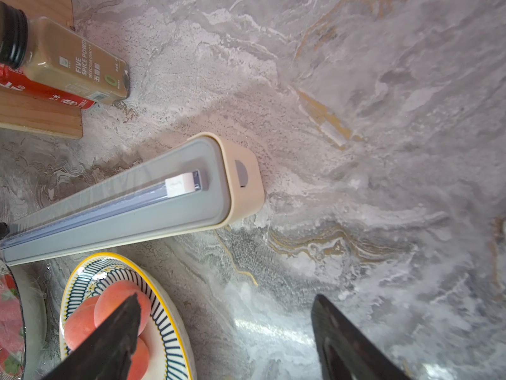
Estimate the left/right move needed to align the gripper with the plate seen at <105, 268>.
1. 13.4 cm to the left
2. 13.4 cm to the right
1. 13.4 cm to the left
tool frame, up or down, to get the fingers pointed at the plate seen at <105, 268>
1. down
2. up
1. down
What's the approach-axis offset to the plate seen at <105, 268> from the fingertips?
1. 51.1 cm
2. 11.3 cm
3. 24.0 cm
2. 11.3 cm
